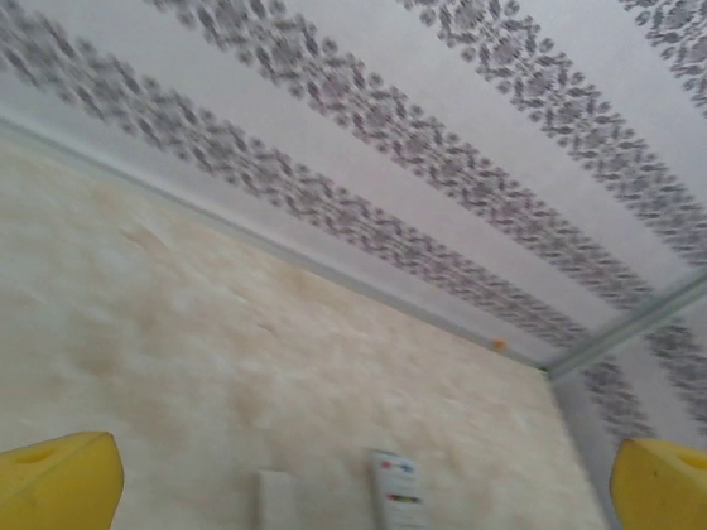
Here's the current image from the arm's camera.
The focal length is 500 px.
What's the camera depth reading for the point at (404, 449)? 21.8 in, roughly.
Between the point at (30, 329) and the point at (635, 487), which is at greater depth? The point at (30, 329) is the more distant one.
How far off is the point at (566, 507) from whoever took this picture? Looks like 27.1 in.
